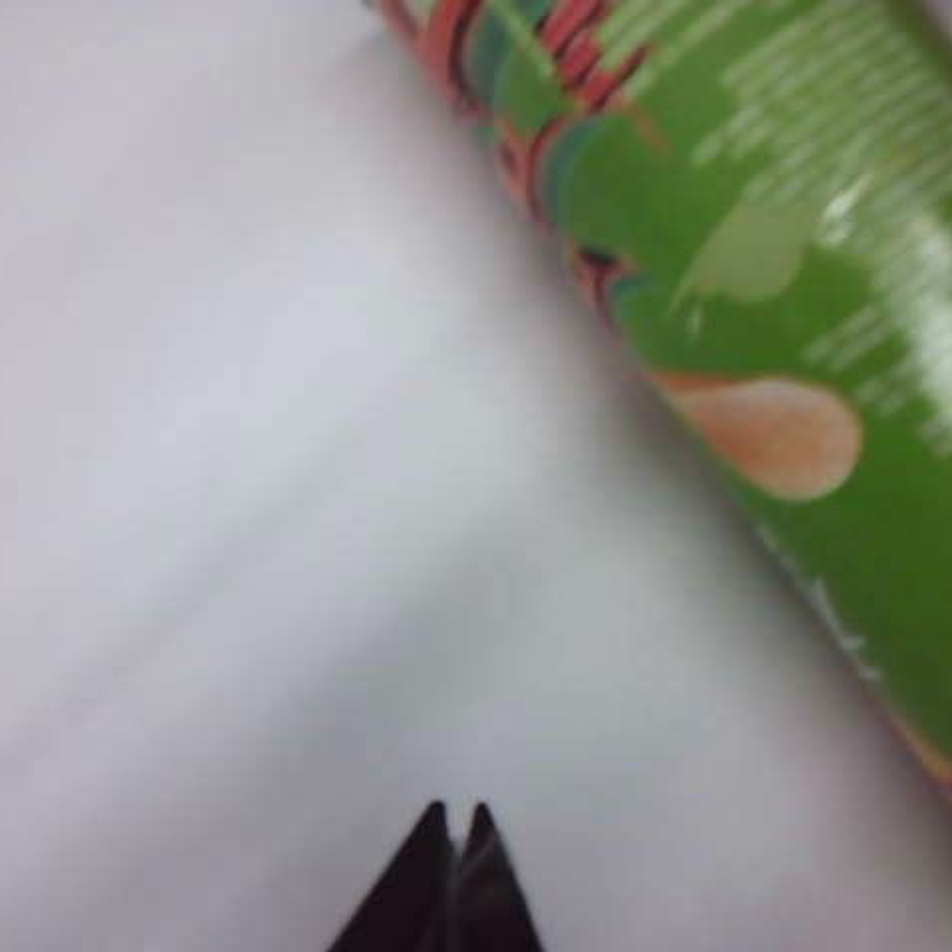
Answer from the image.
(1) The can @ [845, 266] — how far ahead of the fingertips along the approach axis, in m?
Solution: Approximately 0.041 m.
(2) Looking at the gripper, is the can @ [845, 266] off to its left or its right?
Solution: Right!
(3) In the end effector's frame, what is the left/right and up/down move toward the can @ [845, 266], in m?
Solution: 0.044 m to the right, 0.050 m up.
